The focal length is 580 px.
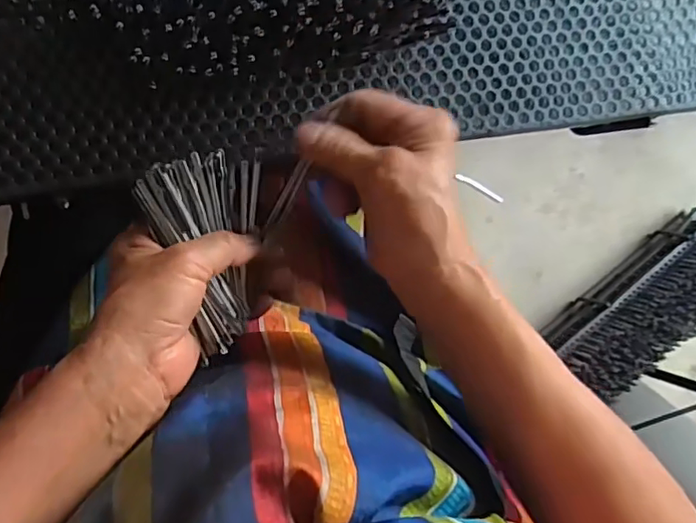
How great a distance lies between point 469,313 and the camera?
32.3 centimetres

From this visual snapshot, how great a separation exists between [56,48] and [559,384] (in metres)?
0.349

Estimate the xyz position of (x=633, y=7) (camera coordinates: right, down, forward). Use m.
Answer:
(0.204, -0.187, 0.448)

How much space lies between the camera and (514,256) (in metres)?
1.148

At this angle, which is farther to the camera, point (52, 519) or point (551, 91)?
point (551, 91)

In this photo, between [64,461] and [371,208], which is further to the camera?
[371,208]

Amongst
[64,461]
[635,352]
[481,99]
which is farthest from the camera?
[635,352]

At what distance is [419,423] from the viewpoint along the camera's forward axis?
37.3 centimetres

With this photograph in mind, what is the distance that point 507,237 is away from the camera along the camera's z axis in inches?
44.92

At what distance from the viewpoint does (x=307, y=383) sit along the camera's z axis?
33.8 cm

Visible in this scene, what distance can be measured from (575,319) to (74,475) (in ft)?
3.386

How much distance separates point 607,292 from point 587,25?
0.817 meters

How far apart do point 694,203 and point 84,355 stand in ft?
4.182

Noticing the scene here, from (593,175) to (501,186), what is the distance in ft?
0.578

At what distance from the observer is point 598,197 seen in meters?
1.182

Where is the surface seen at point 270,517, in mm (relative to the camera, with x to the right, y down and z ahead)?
(-37, 115, 267)

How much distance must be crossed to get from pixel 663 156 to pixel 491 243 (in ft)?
1.319

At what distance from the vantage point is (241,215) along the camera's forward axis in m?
0.343

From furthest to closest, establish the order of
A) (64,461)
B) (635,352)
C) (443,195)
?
(635,352) > (443,195) > (64,461)

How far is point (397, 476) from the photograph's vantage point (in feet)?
0.984

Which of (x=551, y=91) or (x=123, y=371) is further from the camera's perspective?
(x=551, y=91)

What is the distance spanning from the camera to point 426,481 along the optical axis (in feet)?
1.025

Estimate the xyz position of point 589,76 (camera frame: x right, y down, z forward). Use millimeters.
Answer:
(171, -136, 445)
